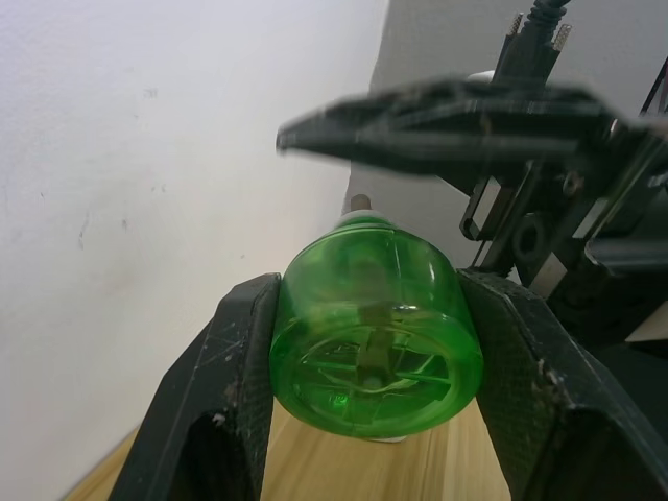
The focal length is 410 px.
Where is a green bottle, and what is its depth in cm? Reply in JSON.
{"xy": [377, 357], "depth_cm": 7.8}
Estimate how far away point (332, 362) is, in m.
0.079
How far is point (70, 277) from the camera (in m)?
0.222
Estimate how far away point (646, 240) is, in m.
0.100
